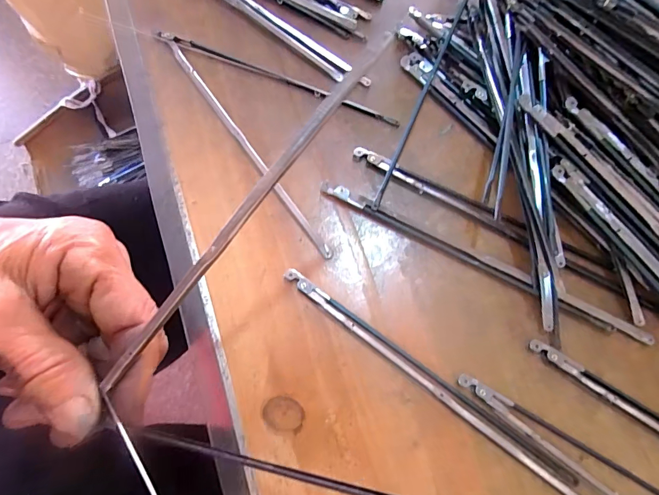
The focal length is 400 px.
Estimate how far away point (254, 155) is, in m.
0.239
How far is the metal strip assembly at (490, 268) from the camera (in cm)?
22.1
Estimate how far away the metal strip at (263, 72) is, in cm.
25.5
